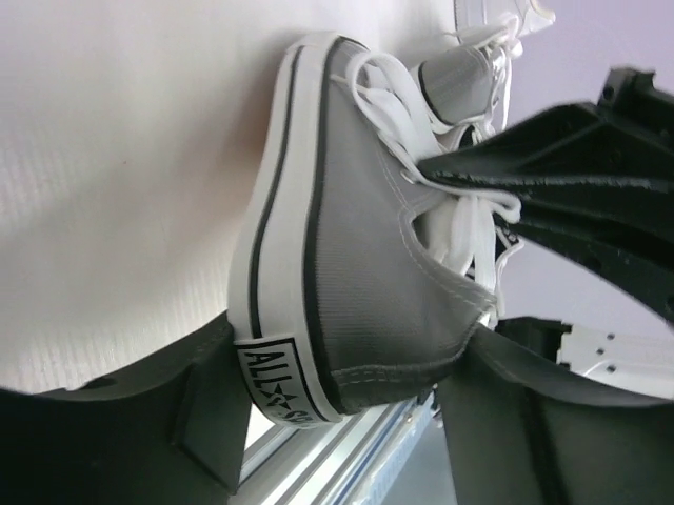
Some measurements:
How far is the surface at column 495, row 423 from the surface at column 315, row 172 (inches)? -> About 3.7 inches
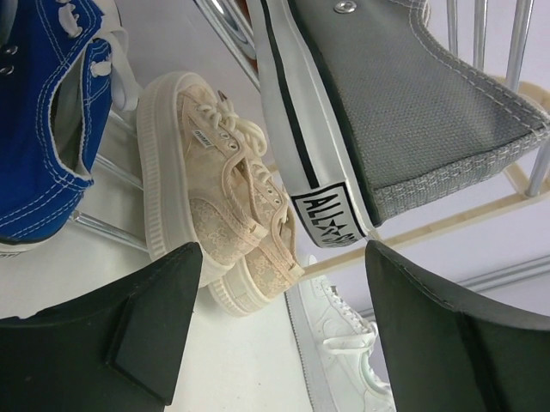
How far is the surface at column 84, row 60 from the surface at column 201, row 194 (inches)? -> About 4.8 inches
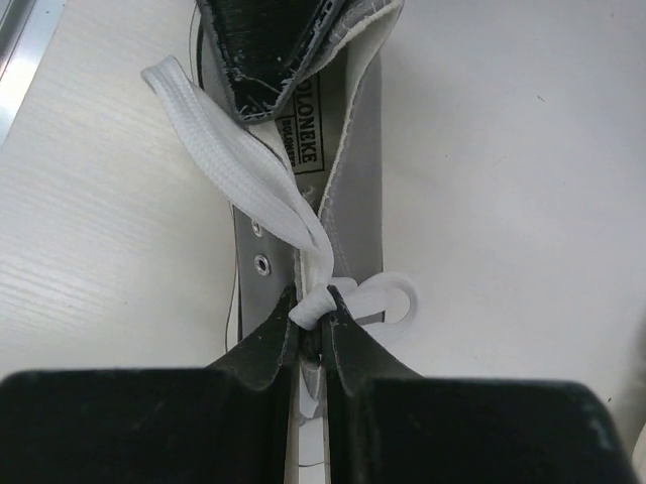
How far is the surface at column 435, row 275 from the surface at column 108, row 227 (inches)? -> About 7.9 inches
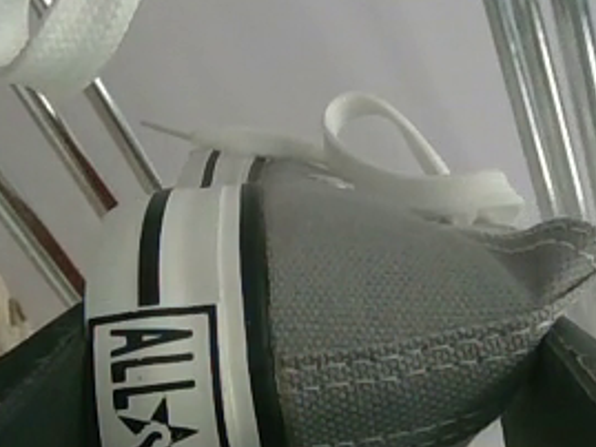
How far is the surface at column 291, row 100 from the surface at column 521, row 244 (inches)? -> About 11.8 inches
